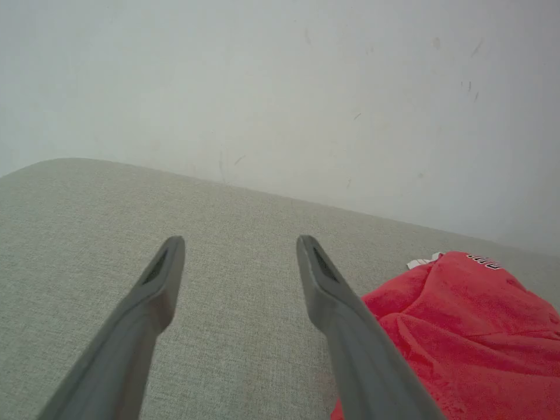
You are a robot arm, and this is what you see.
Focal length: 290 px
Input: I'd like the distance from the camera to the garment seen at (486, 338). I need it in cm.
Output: 23.2 centimetres.
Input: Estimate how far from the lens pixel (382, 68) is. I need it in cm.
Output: 48.9 centimetres.
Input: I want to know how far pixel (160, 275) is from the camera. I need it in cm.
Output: 8.0 centimetres.
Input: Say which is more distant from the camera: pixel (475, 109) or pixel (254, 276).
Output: Pixel (475, 109).
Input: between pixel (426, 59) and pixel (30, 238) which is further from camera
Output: Pixel (426, 59).
